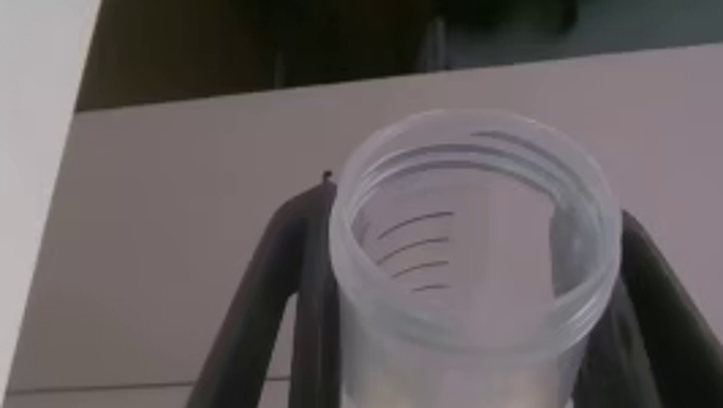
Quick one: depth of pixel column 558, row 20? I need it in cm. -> 403.4 cm, roughly.
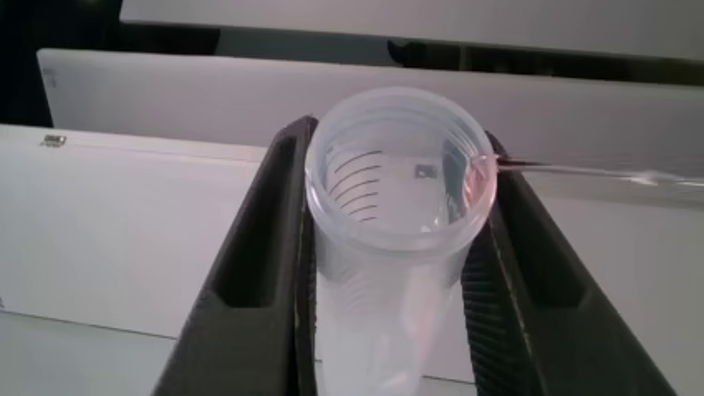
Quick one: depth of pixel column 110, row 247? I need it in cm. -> 104.5 cm, roughly.
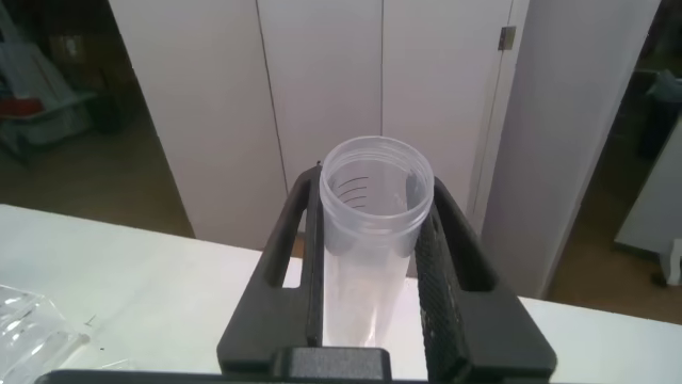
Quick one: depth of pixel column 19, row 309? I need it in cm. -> 31.8 cm, roughly.
